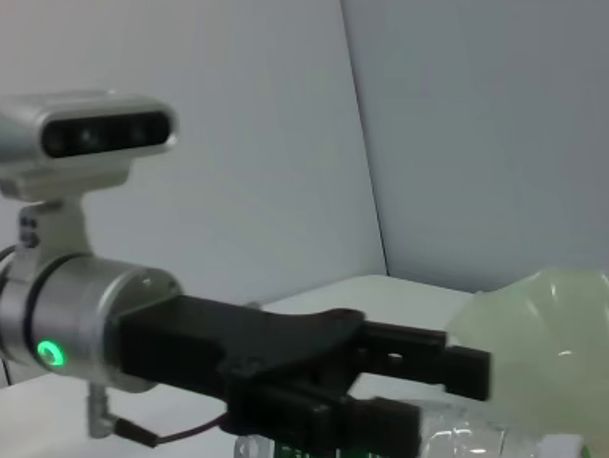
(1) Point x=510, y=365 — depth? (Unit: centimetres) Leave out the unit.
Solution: 52.2
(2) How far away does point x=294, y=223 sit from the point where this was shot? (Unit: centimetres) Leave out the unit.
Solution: 98.7
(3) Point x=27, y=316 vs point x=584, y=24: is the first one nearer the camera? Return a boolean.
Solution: True
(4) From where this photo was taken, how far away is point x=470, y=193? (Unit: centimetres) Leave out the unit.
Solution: 87.5
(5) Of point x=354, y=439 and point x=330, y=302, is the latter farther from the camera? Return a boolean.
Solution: True
